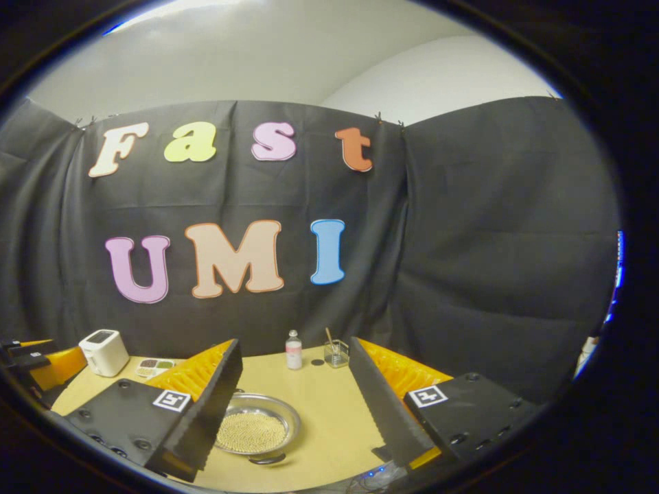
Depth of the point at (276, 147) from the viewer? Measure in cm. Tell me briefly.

Relative to the camera, the point at (276, 147) sits at a depth of 86.2 cm.

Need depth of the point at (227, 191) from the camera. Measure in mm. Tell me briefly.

The camera is separated from the point at (227, 191) by 769 mm.

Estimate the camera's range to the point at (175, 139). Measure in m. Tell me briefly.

Looking through the camera, the point at (175, 139) is about 0.661 m away.

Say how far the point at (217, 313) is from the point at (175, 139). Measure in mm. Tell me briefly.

As the crow flies, the point at (217, 313) to the point at (175, 139) is 866 mm.

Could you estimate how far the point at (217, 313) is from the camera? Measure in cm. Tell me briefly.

From the viewpoint of this photo, the point at (217, 313) is 74.5 cm away.

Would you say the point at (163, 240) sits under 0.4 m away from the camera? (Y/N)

N.

